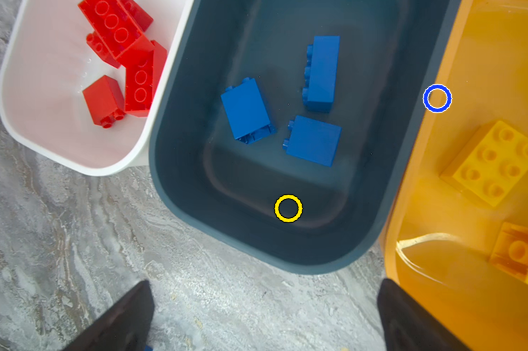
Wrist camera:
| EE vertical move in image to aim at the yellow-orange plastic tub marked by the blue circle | up |
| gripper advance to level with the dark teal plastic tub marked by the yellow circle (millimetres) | 107 |
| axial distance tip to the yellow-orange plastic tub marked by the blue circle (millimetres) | 71 |
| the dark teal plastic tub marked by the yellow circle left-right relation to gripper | right |
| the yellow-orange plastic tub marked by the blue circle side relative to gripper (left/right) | right |
